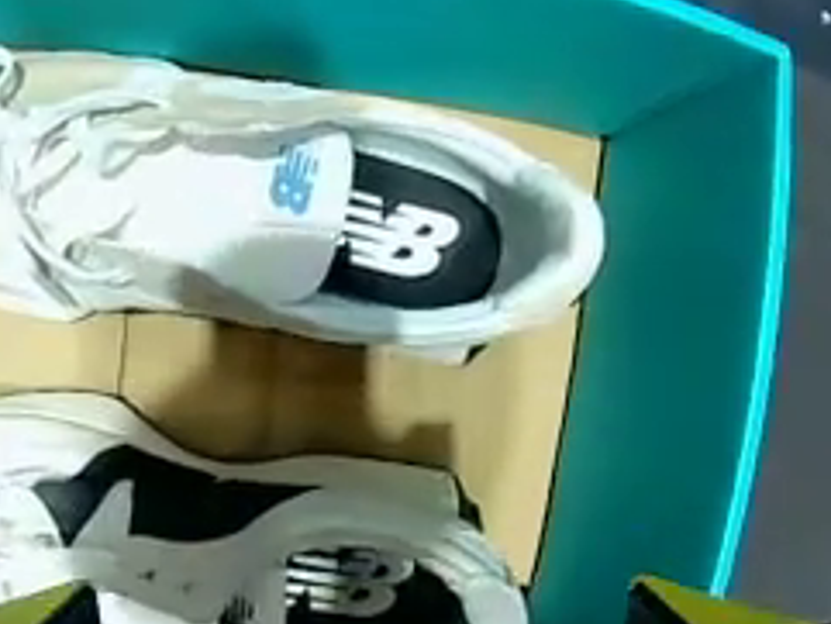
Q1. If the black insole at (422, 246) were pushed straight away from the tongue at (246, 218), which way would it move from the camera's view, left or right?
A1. Right.

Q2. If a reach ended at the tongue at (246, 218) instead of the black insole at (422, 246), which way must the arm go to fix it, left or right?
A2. Right.

